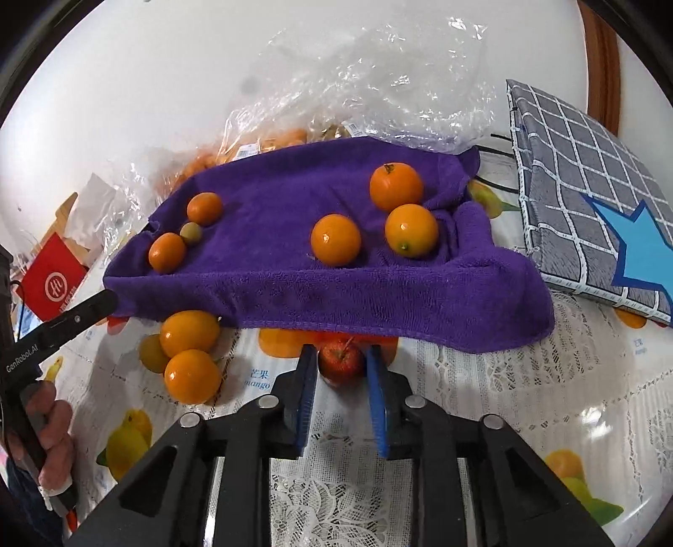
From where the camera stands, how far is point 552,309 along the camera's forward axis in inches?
4.40

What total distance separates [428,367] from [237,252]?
0.172 meters

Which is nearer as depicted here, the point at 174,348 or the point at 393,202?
the point at 174,348

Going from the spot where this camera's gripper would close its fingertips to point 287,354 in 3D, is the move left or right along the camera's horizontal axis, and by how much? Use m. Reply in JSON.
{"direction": "left", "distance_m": 0.032}

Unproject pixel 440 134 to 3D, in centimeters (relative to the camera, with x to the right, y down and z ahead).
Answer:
(9.7, -15.0, 20.9)

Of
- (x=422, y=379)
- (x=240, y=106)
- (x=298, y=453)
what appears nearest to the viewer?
(x=298, y=453)

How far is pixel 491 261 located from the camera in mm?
104

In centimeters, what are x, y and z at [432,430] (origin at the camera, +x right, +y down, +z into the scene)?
(2.6, 4.1, 6.3)

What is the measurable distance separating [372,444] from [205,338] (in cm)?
10.8

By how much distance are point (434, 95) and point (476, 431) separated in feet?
0.988

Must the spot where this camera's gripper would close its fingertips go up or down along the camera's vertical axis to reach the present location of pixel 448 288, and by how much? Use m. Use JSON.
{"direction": "up", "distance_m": 0.036}

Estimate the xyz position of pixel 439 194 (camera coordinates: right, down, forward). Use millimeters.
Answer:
(73, -69, 176)

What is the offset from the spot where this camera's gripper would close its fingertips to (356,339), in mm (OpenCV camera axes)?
(7, -8, 9)

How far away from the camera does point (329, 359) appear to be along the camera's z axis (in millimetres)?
114

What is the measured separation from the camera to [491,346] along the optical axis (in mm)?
114

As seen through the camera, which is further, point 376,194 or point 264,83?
point 264,83

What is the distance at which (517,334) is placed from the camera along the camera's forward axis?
0.358ft

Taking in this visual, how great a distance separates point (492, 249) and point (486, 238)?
15 millimetres

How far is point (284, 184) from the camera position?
0.274m

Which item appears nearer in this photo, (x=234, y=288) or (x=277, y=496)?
(x=277, y=496)

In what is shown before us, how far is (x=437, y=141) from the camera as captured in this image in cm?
20.3

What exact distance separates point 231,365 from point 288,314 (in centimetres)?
4.8

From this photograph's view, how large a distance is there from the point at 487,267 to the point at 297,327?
0.106m

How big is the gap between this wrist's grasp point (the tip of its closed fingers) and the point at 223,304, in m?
0.081

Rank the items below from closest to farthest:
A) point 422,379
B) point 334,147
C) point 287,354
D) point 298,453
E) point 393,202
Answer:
point 298,453, point 422,379, point 287,354, point 393,202, point 334,147

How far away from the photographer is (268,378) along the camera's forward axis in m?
0.133

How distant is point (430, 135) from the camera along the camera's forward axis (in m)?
0.212
